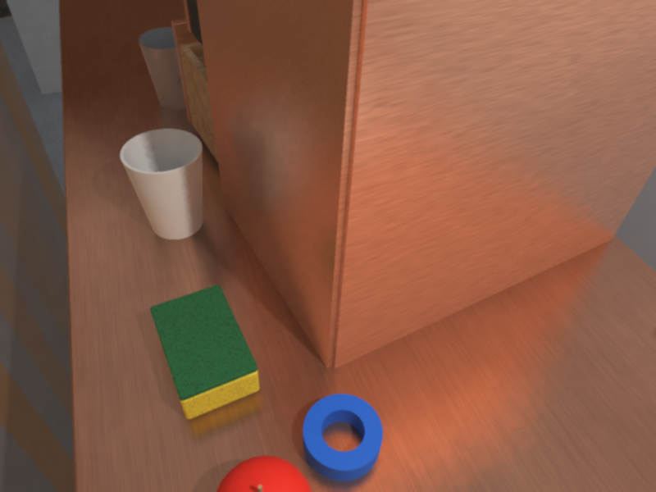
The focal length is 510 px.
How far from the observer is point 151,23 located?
93.1 centimetres

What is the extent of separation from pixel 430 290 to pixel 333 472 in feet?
0.532

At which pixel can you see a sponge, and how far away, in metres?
[205, 351], 0.399 metres

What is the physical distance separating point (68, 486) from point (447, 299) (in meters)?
0.879

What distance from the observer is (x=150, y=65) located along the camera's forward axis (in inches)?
26.53

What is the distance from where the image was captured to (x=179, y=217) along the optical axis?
1.685ft

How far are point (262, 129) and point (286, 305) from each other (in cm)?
17.3

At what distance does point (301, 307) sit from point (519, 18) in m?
0.273

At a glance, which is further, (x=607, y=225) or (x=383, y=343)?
(x=607, y=225)

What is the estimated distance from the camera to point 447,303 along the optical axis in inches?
18.19

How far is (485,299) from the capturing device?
495mm

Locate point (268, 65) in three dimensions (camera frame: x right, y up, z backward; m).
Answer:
(-0.039, 0.118, -0.335)

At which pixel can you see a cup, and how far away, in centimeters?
(163, 66), 66.8 centimeters

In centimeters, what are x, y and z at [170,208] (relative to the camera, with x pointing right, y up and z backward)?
(-15.3, 3.6, -50.0)

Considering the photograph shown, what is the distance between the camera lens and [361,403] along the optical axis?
39.1cm

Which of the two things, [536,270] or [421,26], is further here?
[536,270]

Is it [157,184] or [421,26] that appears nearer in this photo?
[421,26]

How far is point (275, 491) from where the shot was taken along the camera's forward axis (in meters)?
0.305

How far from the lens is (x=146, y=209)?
51.1 cm
